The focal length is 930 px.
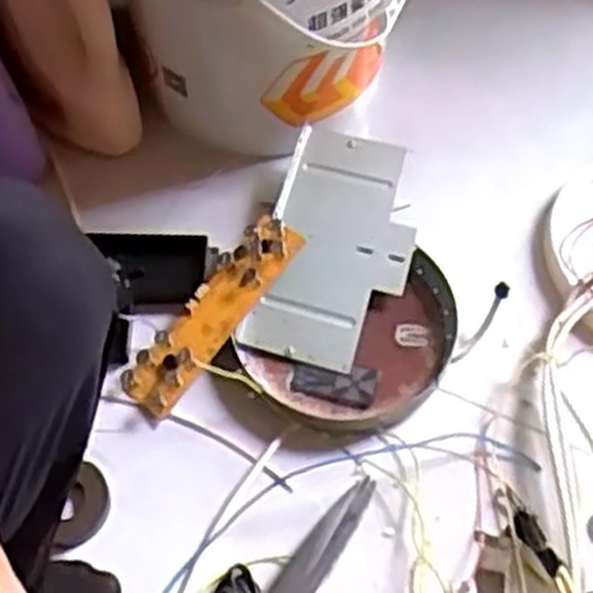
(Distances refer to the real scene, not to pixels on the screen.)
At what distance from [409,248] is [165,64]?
0.963 ft

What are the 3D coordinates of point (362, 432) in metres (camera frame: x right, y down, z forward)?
(0.054, 0.111, 0.806)

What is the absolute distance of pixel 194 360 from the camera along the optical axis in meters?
0.829

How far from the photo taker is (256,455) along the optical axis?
81.1cm

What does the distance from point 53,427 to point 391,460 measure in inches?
17.98

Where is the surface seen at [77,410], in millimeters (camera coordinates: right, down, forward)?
(-93, 48, 397)

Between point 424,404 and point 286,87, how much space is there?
31.7 cm

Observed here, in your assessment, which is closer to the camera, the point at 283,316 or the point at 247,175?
the point at 283,316

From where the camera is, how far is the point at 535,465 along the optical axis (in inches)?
31.77

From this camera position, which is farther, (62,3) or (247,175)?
(247,175)

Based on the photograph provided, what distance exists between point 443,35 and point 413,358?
422 mm

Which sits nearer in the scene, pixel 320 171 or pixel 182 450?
pixel 182 450

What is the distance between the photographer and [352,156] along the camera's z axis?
91.7cm

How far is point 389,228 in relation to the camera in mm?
890

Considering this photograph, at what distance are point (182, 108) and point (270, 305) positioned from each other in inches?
8.79

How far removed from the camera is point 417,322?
0.872 meters

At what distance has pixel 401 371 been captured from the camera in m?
0.849

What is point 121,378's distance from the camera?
838 mm

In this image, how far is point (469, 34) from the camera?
1.072 meters

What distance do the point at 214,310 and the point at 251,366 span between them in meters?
0.059

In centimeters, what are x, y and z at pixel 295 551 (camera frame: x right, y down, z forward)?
(-0.2, 20.1, 77.8)
